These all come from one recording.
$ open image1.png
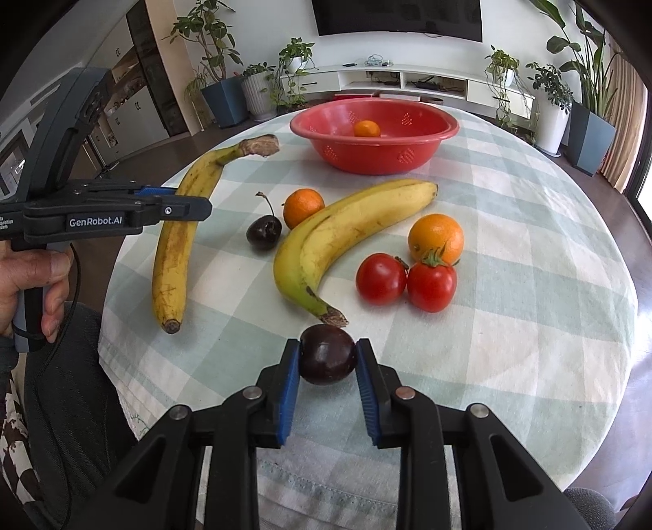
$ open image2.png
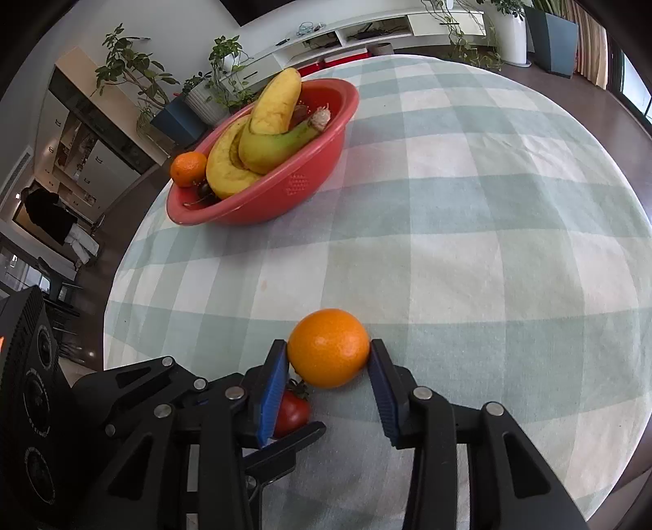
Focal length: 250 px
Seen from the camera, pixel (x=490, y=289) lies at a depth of 11 cm.
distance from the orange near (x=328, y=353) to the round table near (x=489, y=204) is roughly 13 cm
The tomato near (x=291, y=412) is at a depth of 11 cm.
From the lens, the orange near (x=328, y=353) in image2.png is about 10 cm away.
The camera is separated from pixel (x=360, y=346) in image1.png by 11 cm.
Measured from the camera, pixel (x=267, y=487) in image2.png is 11 cm away.
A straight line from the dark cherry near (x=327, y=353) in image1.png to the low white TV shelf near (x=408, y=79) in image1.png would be 222 cm long.
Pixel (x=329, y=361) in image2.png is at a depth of 10 cm.
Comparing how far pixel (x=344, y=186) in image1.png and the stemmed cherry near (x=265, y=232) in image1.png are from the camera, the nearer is the stemmed cherry near (x=265, y=232) in image1.png.
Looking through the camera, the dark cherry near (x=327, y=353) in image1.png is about 11 cm away.
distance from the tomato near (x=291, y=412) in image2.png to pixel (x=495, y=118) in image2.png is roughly 27 cm
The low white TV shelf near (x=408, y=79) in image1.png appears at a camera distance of 143 cm.
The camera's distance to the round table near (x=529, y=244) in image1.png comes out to 16 cm.
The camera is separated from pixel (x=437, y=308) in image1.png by 13 cm.
